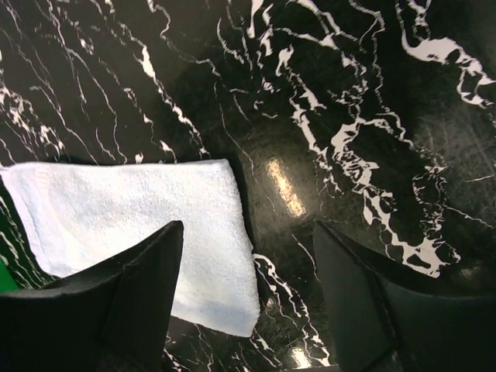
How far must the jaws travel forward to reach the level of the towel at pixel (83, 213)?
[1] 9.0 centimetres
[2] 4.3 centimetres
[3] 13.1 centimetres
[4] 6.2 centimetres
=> [3]
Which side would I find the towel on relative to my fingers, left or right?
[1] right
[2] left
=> [2]
